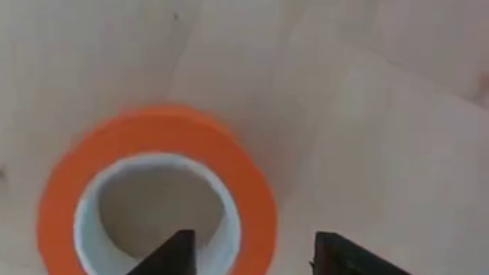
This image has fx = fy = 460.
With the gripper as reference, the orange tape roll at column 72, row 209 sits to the left.
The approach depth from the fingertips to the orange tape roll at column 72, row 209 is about 11 mm.
